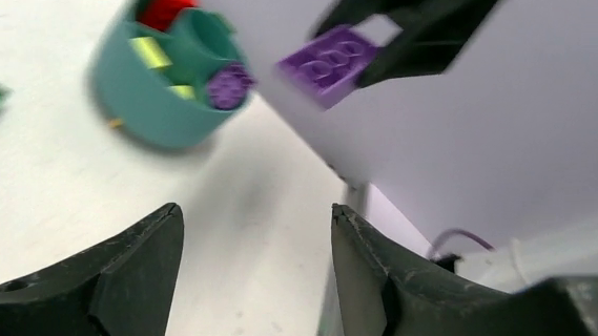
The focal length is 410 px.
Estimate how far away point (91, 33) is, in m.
0.456
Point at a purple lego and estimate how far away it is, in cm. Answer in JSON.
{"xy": [324, 68], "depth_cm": 23.1}
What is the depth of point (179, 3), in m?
0.397
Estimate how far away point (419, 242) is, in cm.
78.6
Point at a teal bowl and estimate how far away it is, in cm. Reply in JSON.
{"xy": [132, 91], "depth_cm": 37.2}
